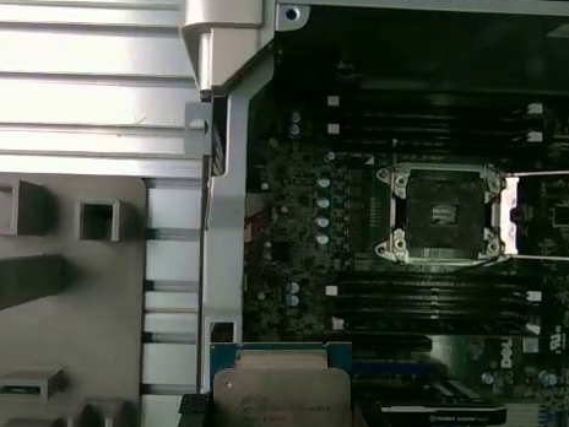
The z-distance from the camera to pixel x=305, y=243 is 36.1 cm.
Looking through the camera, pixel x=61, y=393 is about 35.3 cm away.
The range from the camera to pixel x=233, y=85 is 22.5 cm.
